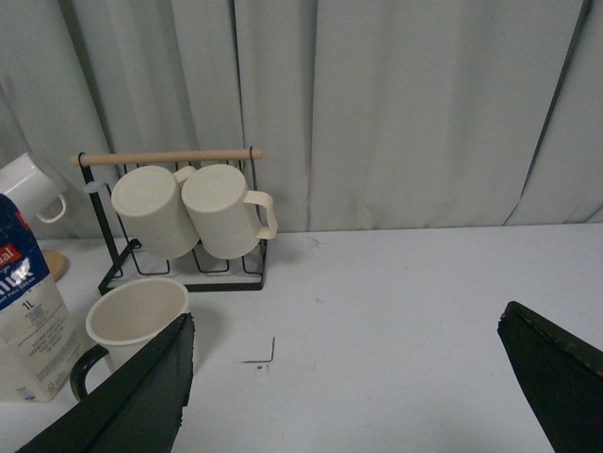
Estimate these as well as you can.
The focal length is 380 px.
The width of the cup at (220, 203) is 89 millimeters.
The distance between the lens and the milk carton is 353 millimeters.
The cup at (220, 203) and the white mug at (128, 316) are 154 millimeters apart.
The scene depth at the white mug at (128, 316) is 392 millimeters.
